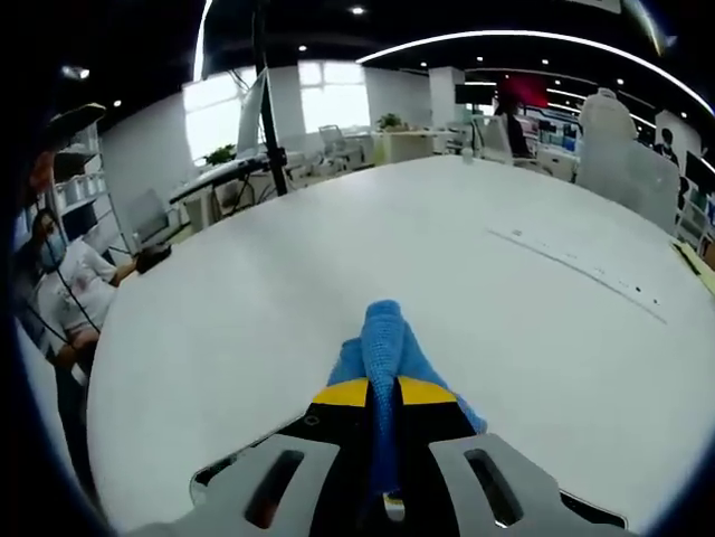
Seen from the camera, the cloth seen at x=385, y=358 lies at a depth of 113 millimeters.
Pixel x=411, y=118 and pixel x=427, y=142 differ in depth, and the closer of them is pixel x=427, y=142.
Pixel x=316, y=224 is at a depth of 346 millimeters.
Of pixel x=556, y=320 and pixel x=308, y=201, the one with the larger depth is pixel x=308, y=201.
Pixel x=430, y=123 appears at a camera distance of 5512 millimeters.
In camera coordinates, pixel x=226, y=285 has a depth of 237 millimeters.
